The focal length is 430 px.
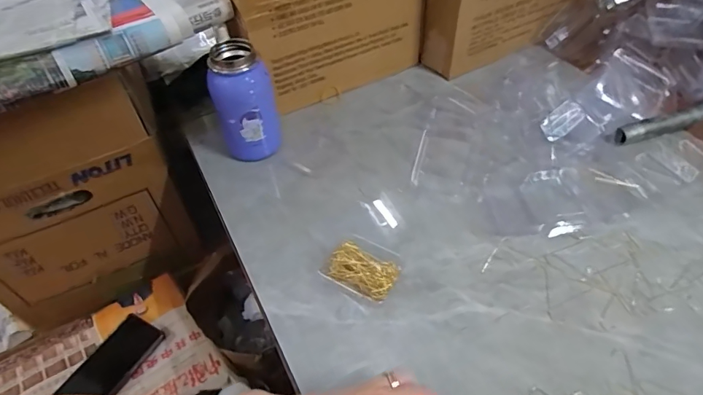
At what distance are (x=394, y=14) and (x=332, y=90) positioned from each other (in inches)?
5.69

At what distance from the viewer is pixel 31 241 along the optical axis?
0.660m

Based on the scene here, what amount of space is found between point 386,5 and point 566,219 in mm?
385

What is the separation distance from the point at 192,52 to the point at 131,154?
20.4 cm

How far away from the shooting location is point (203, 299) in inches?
34.20

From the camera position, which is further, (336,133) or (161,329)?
(161,329)

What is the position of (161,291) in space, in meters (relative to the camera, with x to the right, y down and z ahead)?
(-0.333, 0.165, 0.760)

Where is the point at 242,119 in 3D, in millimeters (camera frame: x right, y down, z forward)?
(-133, -95, 530)

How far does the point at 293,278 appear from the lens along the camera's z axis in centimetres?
45.8

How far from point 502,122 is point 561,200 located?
14.7 centimetres

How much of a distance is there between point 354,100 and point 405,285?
32.9 cm

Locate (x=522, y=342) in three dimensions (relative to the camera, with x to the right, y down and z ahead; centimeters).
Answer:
(15.9, 13.5, 40.5)

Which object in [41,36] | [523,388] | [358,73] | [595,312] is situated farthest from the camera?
[358,73]

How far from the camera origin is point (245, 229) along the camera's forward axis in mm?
514

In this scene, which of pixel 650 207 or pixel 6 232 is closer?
pixel 650 207

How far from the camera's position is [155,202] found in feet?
2.368

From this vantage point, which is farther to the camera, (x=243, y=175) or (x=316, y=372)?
(x=243, y=175)

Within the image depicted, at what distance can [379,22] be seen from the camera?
25.34 inches

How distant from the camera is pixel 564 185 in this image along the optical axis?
0.528m

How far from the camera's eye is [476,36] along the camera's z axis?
67.7cm

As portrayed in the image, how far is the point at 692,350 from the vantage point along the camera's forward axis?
1.303 feet

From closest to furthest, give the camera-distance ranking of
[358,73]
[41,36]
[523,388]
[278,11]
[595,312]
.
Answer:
[523,388], [595,312], [41,36], [278,11], [358,73]

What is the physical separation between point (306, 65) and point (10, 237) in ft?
1.651
